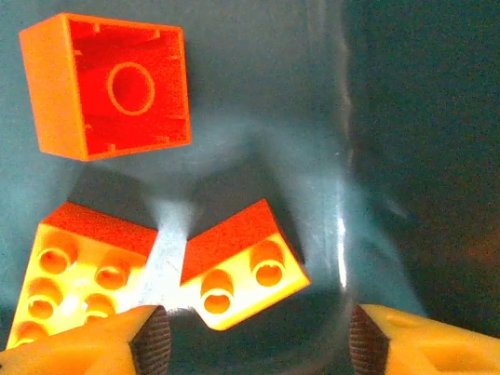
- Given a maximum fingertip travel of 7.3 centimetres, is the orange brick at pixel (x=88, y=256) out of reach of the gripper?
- no
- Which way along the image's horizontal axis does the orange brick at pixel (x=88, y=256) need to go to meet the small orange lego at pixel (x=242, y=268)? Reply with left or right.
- right
